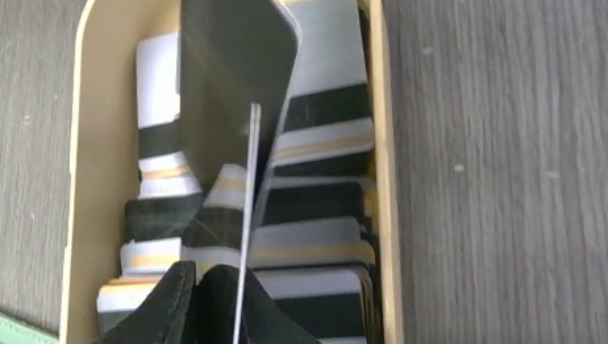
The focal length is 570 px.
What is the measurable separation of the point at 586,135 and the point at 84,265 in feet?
0.536

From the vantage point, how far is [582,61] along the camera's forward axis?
19.6cm

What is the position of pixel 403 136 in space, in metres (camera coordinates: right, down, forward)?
(0.033, -0.012, 0.203)

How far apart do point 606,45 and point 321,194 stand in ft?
0.330

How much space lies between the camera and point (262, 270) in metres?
0.179

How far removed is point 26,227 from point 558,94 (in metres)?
0.207

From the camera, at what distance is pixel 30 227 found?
229 millimetres

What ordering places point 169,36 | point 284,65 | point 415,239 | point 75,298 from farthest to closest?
point 169,36, point 415,239, point 75,298, point 284,65

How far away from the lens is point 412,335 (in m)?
0.187

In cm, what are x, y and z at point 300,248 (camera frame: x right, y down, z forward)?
(-0.1, 2.4, 18.0)

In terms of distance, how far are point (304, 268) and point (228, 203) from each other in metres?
0.056

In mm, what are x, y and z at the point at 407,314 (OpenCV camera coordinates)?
(33, 46, 189)

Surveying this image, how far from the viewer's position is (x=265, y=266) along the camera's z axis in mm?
180

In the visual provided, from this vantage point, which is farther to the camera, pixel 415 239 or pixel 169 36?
pixel 169 36

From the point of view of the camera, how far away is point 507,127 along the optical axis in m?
0.196

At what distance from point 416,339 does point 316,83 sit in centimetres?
9.0

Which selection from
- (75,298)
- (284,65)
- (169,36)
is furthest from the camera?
(169,36)

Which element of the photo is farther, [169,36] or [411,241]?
[169,36]

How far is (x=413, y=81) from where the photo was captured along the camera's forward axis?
0.679 feet

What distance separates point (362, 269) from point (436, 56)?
0.269 ft

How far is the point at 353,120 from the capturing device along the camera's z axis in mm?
193

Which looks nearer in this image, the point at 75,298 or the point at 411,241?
the point at 75,298

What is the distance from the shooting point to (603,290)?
0.179 metres
